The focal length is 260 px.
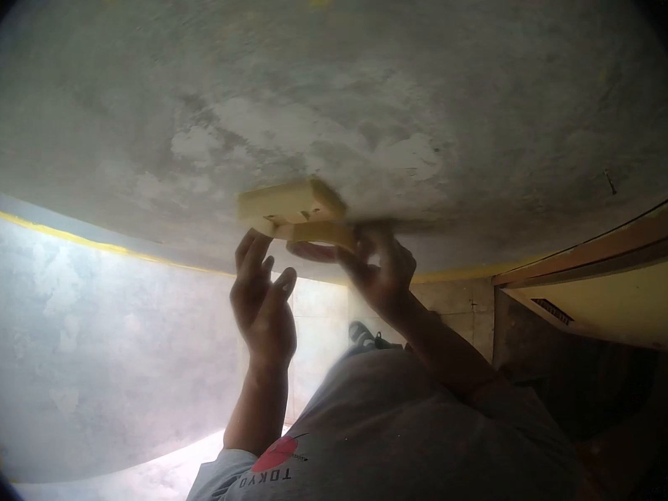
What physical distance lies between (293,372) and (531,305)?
1.545m

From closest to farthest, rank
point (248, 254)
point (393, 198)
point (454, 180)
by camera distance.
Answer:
point (454, 180) < point (393, 198) < point (248, 254)

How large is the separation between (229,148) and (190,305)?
1441 mm

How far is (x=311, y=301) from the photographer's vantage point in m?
1.691

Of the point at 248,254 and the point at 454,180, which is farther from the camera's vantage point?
the point at 248,254

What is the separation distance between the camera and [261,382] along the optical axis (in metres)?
0.273

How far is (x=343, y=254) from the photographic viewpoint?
30.7cm

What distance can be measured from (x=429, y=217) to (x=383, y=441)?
25.8cm

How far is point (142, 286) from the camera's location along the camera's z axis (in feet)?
3.216

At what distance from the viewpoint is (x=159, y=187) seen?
18.3cm

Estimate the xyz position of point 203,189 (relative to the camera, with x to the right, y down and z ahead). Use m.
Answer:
(-0.113, -0.053, 0.198)

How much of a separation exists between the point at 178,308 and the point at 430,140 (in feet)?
4.817

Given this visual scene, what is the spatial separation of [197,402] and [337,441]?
1514 millimetres

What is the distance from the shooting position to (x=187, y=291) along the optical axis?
1.283 metres

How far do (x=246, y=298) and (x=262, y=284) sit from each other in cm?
2.7

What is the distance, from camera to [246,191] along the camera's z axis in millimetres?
205

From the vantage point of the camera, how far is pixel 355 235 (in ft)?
1.002

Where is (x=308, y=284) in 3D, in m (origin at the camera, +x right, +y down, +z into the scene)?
(-0.167, 0.229, 1.706)

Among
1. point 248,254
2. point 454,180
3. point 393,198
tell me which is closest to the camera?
point 454,180

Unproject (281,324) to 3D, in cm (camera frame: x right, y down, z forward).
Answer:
(-5.4, 7.8, 25.9)

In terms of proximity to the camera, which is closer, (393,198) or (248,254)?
(393,198)

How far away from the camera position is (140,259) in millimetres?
984
